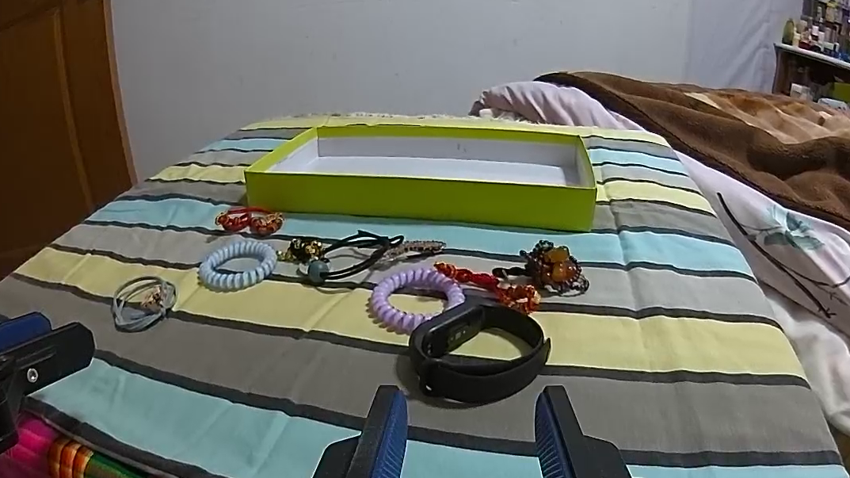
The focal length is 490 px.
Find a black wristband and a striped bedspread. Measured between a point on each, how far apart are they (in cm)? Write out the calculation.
Black wristband: pixel (477, 381), depth: about 20.4 cm
Striped bedspread: pixel (226, 403), depth: about 19.9 cm
Offset in the image plane: about 11.5 cm
Depth offset = 20.4 - 19.9 = 0.5 cm
Total distance = sqrt(offset in the image plane^2 + depth offset^2) = sqrt(11.5^2 + 0.5^2) = 11.5 cm
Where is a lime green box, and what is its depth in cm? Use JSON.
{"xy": [534, 159], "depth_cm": 47.5}
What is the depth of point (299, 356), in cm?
23.0
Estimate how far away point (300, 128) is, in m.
0.61
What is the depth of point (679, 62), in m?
1.77
